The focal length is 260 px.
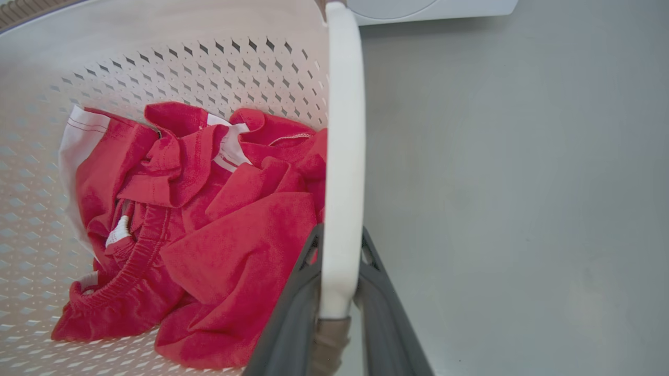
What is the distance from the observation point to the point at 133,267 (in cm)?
17.9

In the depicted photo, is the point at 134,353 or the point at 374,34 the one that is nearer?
the point at 134,353

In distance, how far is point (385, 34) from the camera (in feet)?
0.706

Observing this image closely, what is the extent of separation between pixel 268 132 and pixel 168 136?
0.264 ft

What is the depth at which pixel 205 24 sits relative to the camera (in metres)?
0.151

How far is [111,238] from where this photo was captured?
188 millimetres

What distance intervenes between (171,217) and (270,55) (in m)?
0.129

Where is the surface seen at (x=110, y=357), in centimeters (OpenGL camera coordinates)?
(-14.5, -9.6, -16.0)

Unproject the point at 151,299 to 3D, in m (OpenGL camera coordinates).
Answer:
(-0.130, -0.064, -0.181)

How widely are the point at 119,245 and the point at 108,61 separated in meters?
0.131

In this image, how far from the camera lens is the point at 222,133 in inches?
7.33

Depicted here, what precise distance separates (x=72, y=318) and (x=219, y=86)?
7.61 inches

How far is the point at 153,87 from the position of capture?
0.192m

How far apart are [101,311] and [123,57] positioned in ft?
0.583

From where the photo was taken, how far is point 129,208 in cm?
19.1

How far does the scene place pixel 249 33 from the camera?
5.93 inches

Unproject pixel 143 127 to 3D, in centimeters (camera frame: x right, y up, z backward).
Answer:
(-15.0, 6.5, -20.0)

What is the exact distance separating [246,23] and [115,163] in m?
0.148

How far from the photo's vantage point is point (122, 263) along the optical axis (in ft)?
0.620
